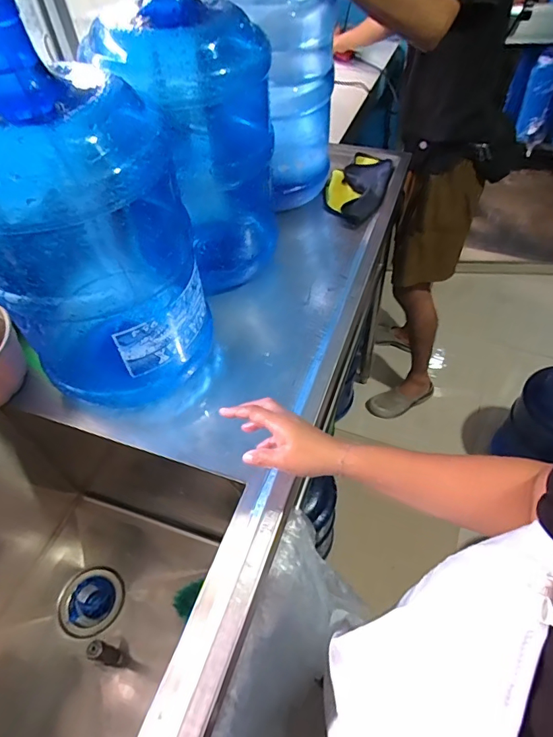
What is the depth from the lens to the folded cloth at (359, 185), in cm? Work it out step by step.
Opposite edges: (385, 158), (352, 226)
Physical span parallel to the image plane ≈ 16.8 cm
Span in the image = √((385 − 352)² + (226 − 158)²) = 76 px
Focal length ≈ 460 px
Depth = focal length × physical span ÷ span in the image = 460 × 16.8 ÷ 76 = 101.7 cm
